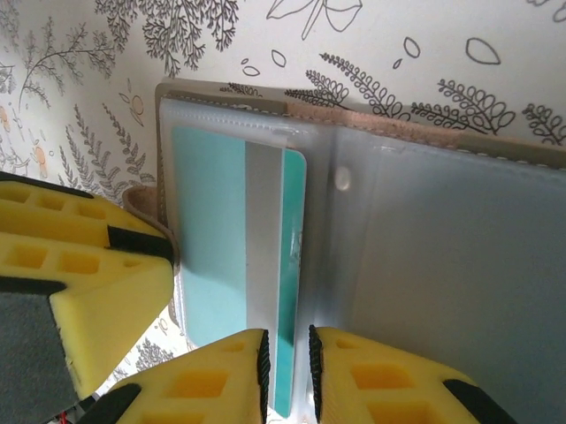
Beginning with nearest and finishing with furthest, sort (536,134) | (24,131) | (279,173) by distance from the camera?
(536,134)
(279,173)
(24,131)

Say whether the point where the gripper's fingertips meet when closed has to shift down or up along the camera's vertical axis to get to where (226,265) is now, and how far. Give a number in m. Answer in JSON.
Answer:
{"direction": "up", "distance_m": 0.019}

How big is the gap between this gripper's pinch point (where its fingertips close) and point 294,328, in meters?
0.006

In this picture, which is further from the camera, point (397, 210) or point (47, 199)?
point (47, 199)

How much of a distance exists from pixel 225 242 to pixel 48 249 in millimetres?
48

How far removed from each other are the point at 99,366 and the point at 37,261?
3.3cm

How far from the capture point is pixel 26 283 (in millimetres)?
79

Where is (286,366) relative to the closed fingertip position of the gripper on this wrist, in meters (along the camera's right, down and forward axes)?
(-0.001, 0.011, 0.011)

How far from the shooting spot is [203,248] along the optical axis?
0.116 meters

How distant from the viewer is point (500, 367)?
6.9 cm

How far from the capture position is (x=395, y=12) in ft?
0.229

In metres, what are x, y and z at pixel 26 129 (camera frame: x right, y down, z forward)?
(-0.166, -0.053, 0.219)

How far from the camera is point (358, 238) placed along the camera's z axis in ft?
0.266

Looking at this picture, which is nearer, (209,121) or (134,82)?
(209,121)

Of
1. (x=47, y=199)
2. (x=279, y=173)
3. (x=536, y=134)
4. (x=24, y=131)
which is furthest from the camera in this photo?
(x=24, y=131)

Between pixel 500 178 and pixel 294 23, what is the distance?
5.9 cm

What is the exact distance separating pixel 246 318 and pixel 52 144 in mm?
168

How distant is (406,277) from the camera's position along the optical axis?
75 millimetres

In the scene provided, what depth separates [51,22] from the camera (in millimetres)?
160

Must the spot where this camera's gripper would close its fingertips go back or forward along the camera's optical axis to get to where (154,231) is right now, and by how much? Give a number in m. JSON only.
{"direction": "forward", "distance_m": 0.033}

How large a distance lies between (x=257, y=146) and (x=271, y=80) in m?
0.019

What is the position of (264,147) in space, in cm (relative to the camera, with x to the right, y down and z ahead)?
(-0.5, -1.6, 8.7)

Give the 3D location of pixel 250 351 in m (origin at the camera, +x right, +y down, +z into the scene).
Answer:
(-0.008, 0.031, 0.077)

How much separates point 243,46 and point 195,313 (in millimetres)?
94

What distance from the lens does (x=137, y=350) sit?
20.3cm

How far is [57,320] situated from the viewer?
0.265 feet
